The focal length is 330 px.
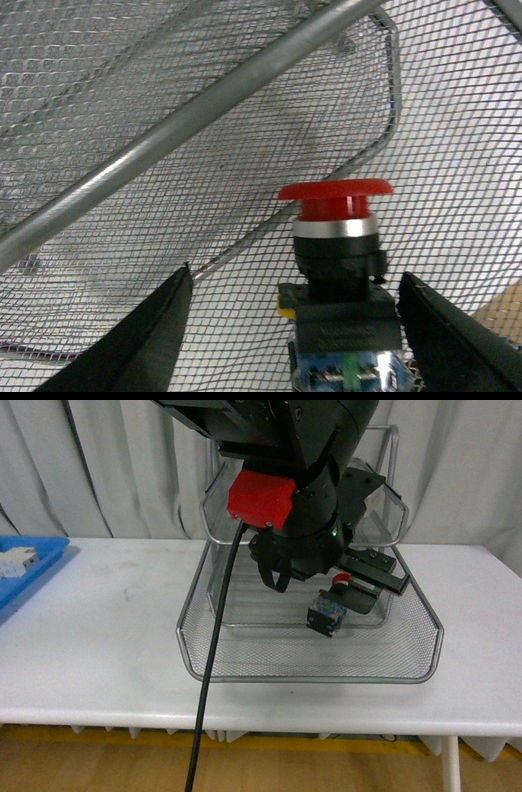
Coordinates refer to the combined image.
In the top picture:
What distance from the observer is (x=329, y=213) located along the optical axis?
93mm

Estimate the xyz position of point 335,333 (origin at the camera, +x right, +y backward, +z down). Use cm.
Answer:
(2.1, -8.9, 3.7)

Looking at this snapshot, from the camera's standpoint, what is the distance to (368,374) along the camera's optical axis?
0.288ft

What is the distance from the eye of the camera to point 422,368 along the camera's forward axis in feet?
0.27

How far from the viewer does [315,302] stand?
0.301 feet

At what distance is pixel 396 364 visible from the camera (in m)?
0.09

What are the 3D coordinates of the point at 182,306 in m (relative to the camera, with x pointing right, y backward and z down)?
(-0.022, -0.092, 0.030)

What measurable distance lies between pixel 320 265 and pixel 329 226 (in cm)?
1.1

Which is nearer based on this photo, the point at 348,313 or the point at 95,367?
the point at 95,367

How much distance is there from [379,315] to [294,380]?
31 mm

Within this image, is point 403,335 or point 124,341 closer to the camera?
point 124,341

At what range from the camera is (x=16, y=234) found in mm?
103

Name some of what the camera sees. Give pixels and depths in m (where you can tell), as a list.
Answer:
- rack tube [205,114]
- button [336,246]: 0.091 m

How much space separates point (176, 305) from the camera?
0.09 meters

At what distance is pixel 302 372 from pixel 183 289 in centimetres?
4.1

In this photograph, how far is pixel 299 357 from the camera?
3.55 inches
